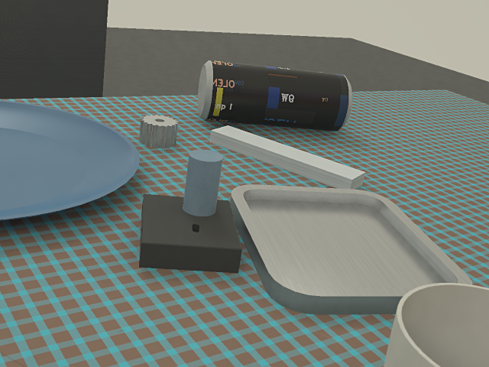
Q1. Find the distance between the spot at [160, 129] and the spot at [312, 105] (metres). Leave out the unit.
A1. 0.150

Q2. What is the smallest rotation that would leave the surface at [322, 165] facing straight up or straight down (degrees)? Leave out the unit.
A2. 2

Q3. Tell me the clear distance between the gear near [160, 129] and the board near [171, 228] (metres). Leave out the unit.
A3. 0.120

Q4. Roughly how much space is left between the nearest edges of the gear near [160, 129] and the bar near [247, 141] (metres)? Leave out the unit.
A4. 0.029

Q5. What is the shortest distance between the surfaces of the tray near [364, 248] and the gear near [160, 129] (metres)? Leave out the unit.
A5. 0.099

